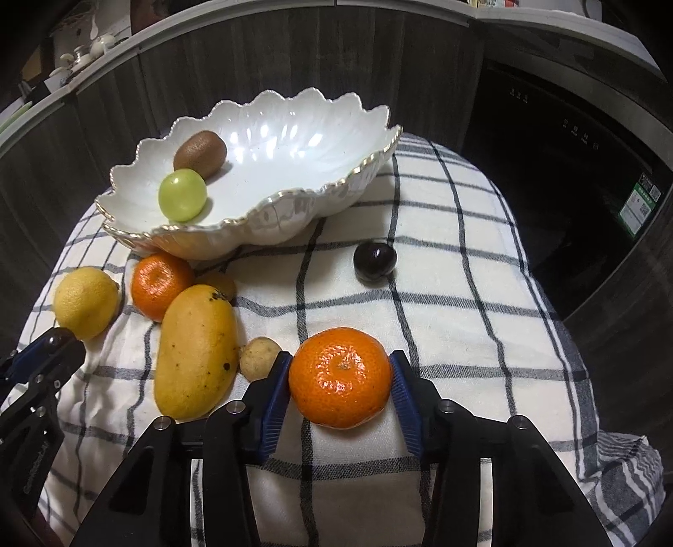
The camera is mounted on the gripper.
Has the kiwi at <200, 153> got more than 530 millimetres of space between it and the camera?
No

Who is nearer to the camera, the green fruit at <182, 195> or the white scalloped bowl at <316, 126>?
The green fruit

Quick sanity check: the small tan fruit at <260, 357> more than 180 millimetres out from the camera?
No

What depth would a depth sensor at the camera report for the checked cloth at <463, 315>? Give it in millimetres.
160 millimetres

